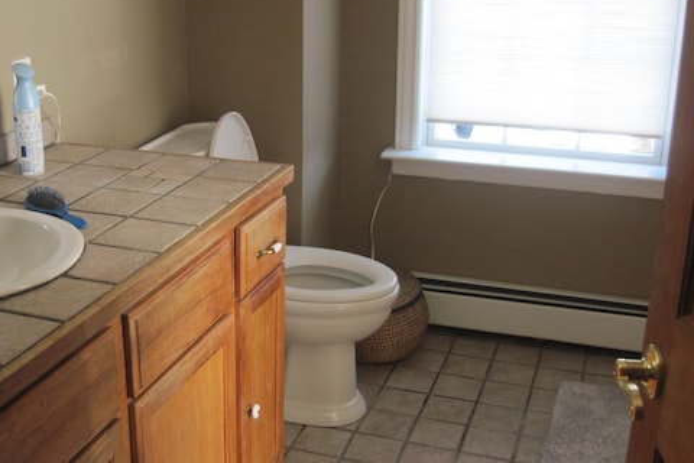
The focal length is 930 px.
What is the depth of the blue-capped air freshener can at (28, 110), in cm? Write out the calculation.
Edges: (23, 59), (32, 176)
Physical size ≈ 24.9 cm
Size in pixels = √((32 - 23)² + (176 - 59)²) = 117 px
Distance = focal length × physical size / size in pixels = 930 × 24.9 / 117 = 197.9 cm
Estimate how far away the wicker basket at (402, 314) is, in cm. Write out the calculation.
Edges: (411, 273), (365, 363)
Physical size ≈ 32.9 cm
Size in pixels = √((411 - 365)² + (363 - 273)²) = 101 px
Distance = focal length × physical size / size in pixels = 930 × 32.9 / 101 = 302.9 cm
